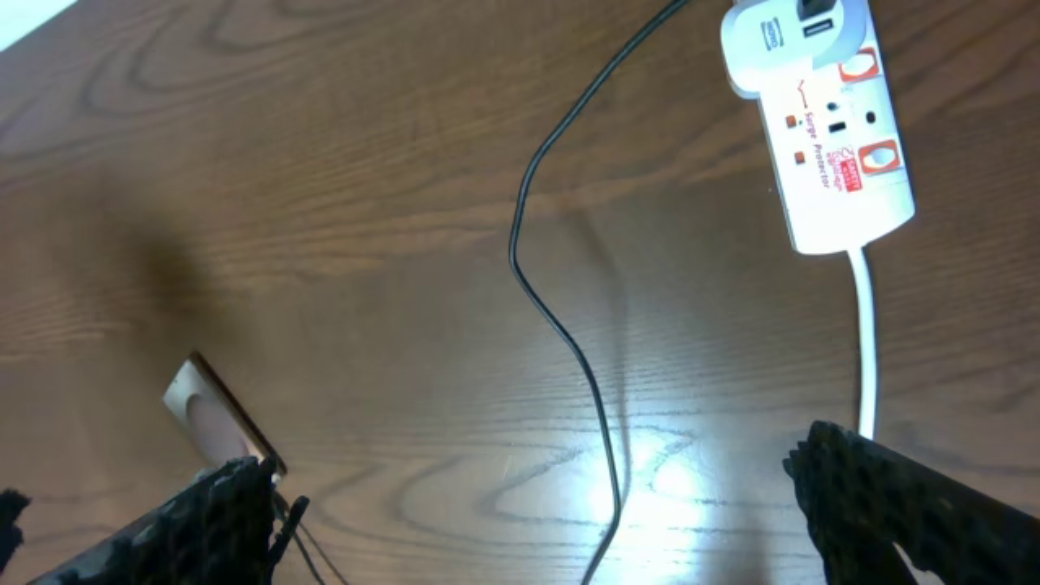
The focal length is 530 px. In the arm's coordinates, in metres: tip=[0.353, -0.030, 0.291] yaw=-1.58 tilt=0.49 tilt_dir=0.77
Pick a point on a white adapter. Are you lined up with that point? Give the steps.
White adapter: pixel (800, 43)
Going straight down, the gripper lands at: (665, 305)
Error right in the picture: about 0.072 m
Error up in the picture: about 0.151 m
Picture right, in the arm's axes = (cos(yaw), sin(yaw)) = (cos(-1.58), sin(-1.58)) = (-0.009, -1.000)
Picture up, in the arm's axes = (-sin(yaw), cos(yaw)) = (1.000, -0.009)
Move = error right * picture right + error up * picture up = 0.072 * (-0.009, -1.000) + 0.151 * (1.000, -0.009) = (0.150, -0.073) m
Goal = tip + move = (0.353, -0.030) + (0.150, -0.073) = (0.503, -0.103) m
Length of the move = sqrt(0.150^2 + (-0.073)^2) = 0.167 m
Lined up (within 0.02 m)? 0.167 >= 0.02, so no
